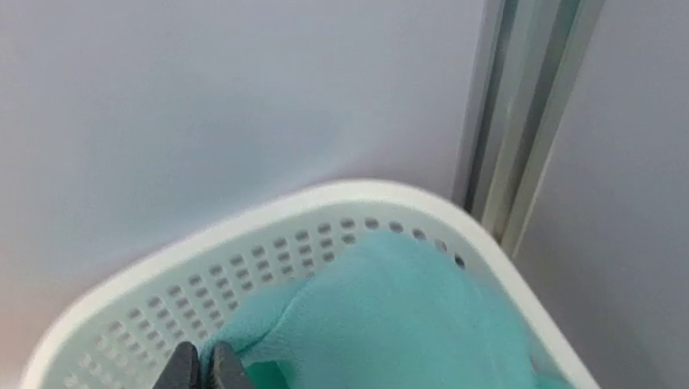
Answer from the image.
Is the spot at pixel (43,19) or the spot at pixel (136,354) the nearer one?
spot at pixel (43,19)
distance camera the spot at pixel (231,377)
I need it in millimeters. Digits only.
119
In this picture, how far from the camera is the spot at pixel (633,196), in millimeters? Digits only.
395
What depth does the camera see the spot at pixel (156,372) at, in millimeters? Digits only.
412
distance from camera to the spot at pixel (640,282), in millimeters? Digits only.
414
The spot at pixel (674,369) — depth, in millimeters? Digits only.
411
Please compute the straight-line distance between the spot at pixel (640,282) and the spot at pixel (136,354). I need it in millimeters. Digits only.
265
